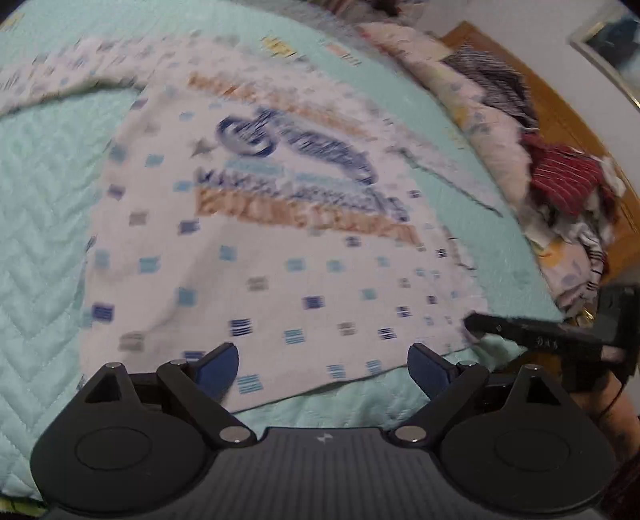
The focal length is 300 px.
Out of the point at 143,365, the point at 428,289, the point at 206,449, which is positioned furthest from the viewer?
the point at 428,289

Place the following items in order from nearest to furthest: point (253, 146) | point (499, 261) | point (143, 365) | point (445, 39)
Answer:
point (143, 365), point (253, 146), point (499, 261), point (445, 39)

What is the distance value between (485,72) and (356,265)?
1.245m

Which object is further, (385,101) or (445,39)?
(445,39)

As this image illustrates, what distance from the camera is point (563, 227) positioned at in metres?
0.623

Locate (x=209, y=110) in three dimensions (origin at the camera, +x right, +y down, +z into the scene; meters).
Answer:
(-0.108, -0.156, 0.236)

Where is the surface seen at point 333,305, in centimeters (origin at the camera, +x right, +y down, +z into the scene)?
(0.6, 2.1, 21.1)

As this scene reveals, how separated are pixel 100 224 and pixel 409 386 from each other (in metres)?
0.243

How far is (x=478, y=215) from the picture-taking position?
50.7cm

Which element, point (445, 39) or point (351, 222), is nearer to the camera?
point (351, 222)

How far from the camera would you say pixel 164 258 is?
0.516 feet

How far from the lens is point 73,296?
116 mm

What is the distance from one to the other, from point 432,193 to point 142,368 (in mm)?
425

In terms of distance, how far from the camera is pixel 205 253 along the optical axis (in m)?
0.174

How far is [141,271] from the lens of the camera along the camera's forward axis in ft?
0.478

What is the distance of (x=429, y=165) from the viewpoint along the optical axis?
0.478 metres

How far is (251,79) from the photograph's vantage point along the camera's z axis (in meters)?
0.311

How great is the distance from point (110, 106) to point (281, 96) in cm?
21.3

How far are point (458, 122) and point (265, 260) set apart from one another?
3.419ft

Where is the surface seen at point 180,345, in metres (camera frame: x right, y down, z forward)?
(-0.075, 0.036, 0.141)

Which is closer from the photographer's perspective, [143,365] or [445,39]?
[143,365]

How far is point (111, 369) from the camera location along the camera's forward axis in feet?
0.259

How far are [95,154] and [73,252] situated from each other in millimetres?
83
